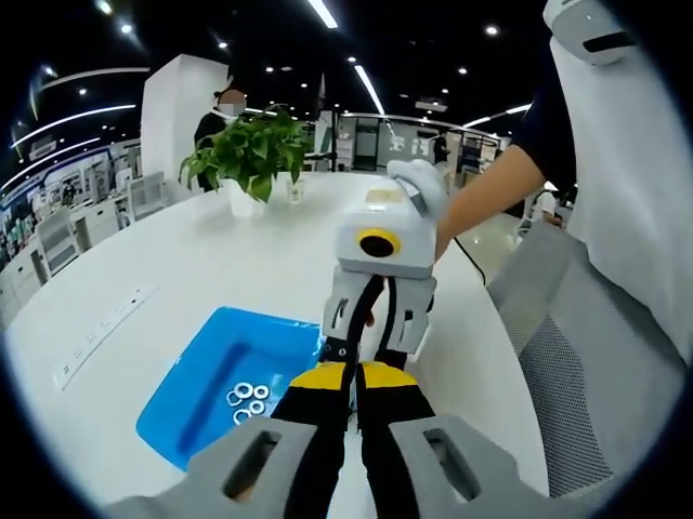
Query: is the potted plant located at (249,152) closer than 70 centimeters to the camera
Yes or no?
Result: yes
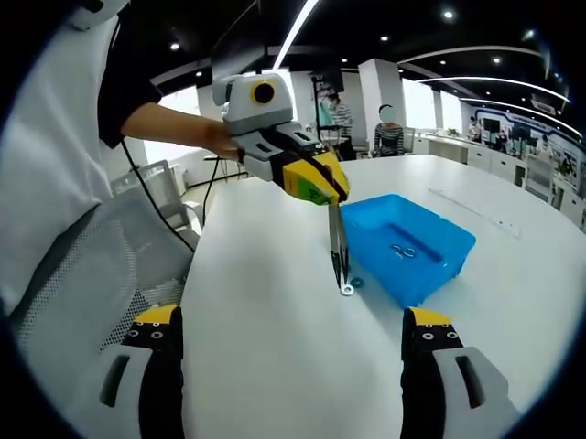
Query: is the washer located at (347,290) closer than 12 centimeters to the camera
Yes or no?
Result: no
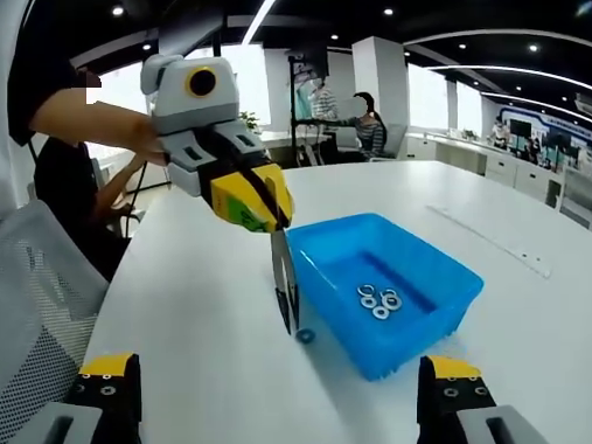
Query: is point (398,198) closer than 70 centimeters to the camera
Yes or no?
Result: yes
